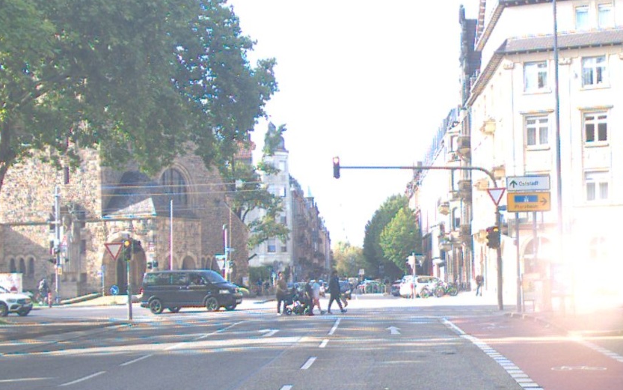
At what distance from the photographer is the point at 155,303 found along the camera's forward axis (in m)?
51.0

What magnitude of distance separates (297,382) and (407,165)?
104 feet

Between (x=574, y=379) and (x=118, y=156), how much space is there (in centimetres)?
3946

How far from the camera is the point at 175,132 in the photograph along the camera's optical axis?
53.1 metres

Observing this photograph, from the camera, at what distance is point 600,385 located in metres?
16.1

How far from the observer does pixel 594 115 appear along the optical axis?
76524 millimetres

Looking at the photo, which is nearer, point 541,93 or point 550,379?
point 550,379

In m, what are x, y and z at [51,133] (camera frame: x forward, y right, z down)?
(52.47, -10.81, -2.41)

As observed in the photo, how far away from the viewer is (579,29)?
254ft

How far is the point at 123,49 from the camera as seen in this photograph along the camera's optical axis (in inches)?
1464

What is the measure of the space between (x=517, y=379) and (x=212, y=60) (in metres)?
30.1

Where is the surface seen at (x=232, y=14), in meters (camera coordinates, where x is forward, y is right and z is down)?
(46.37, -2.88, -6.41)

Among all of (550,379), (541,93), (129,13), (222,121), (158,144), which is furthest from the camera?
(541,93)

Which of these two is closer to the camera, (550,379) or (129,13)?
(550,379)

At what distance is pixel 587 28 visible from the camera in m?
77.0

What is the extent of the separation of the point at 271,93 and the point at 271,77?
95.9 inches

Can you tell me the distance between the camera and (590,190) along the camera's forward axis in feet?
252

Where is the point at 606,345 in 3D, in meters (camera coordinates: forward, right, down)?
(24.04, 5.99, 2.90)

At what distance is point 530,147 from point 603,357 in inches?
2294

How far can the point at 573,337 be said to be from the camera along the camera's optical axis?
88.9 feet

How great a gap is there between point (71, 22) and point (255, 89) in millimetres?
13865

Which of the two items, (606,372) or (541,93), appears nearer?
(606,372)

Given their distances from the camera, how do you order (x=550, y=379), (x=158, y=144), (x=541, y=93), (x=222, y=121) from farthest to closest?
(x=541, y=93)
(x=158, y=144)
(x=222, y=121)
(x=550, y=379)
